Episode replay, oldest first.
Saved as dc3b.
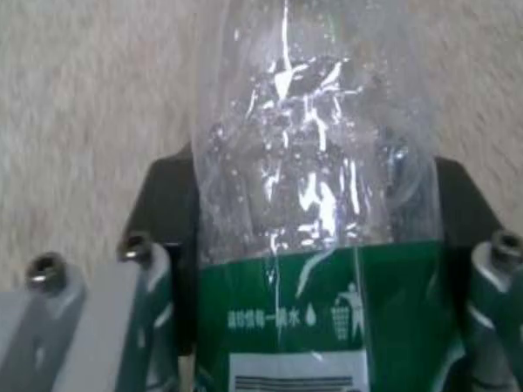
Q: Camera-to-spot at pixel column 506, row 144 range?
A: 6.3 inches
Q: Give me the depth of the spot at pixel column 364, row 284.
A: 3.4 inches
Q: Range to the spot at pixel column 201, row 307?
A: 3.7 inches
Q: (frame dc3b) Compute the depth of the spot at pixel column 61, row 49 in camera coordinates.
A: 7.2 inches
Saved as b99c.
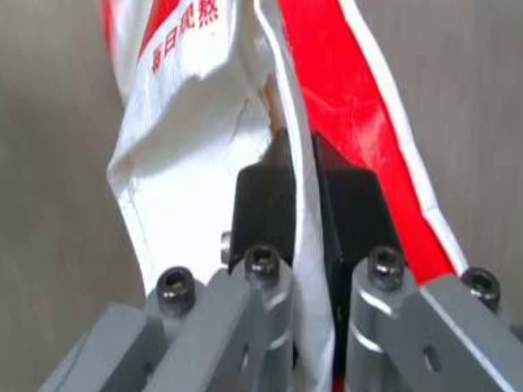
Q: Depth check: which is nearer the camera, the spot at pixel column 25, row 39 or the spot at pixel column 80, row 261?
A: the spot at pixel column 80, row 261
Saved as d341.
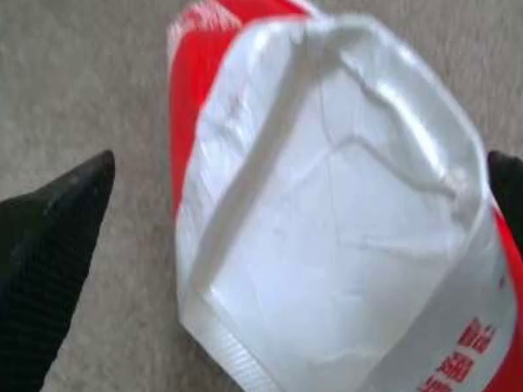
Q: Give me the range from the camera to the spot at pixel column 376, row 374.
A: 4.3 inches
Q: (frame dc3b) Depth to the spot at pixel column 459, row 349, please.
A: 3.6 inches
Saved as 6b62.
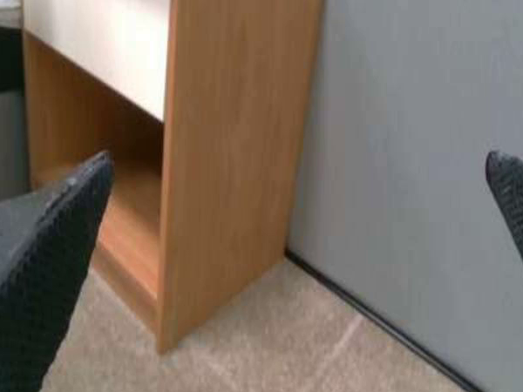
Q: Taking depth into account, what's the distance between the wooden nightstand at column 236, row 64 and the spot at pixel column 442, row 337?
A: 17.9 inches
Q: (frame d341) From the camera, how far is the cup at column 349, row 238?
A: 4.4 inches
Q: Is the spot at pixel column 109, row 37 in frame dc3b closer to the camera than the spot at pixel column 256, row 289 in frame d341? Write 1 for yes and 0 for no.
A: 0
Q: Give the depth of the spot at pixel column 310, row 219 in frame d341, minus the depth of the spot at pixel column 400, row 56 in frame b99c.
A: -9.5 inches
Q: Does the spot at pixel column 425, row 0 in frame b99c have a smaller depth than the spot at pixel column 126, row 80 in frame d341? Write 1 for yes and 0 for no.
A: 0
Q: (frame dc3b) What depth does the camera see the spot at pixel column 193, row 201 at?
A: 4.0 inches
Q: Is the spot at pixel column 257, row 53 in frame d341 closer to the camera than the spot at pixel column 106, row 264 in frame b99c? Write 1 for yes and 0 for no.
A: 1
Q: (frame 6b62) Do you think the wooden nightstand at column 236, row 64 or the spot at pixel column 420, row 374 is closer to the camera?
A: the wooden nightstand at column 236, row 64
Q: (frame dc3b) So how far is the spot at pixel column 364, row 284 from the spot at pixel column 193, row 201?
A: 1.7 inches
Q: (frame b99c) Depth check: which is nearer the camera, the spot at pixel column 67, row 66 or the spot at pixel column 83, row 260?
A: the spot at pixel column 83, row 260
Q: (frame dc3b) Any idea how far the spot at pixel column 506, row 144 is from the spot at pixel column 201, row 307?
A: 5.1 inches
